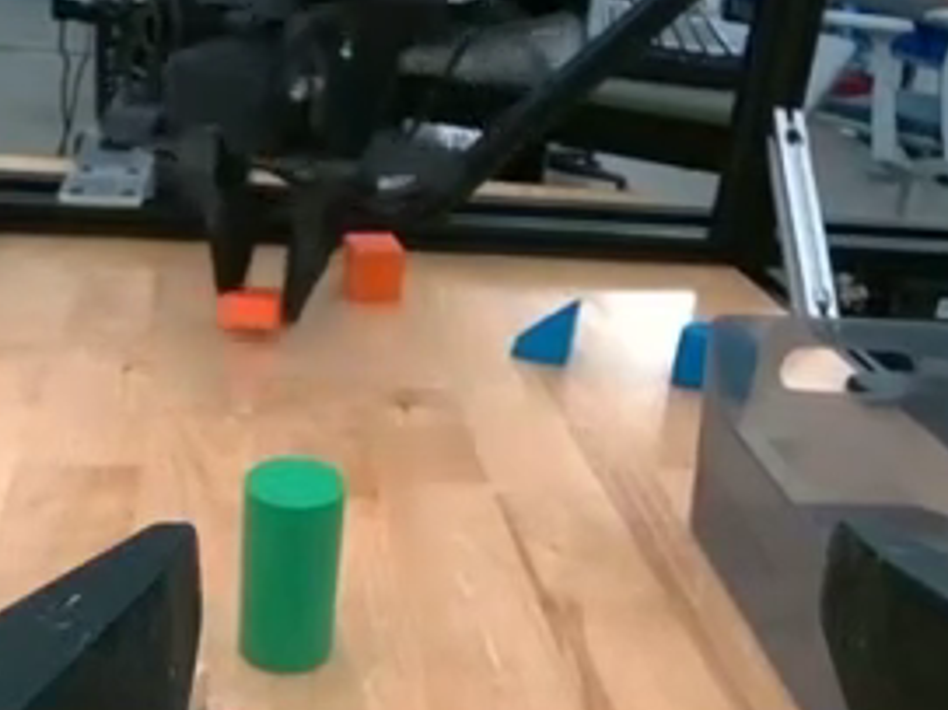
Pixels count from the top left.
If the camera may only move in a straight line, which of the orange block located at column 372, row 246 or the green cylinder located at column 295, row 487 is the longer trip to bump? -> the orange block
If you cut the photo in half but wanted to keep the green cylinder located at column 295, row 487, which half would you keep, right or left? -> left
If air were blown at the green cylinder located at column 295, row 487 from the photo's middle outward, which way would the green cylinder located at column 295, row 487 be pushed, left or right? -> left
